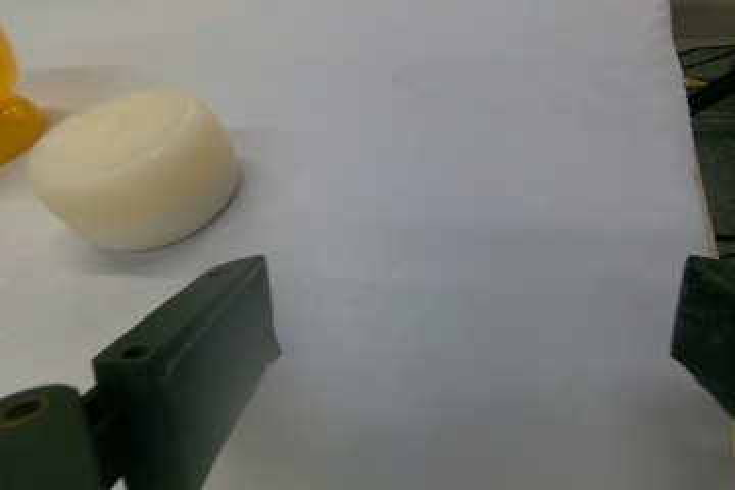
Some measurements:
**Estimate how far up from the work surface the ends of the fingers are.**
roughly 1 in

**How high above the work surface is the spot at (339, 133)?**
roughly 0 in

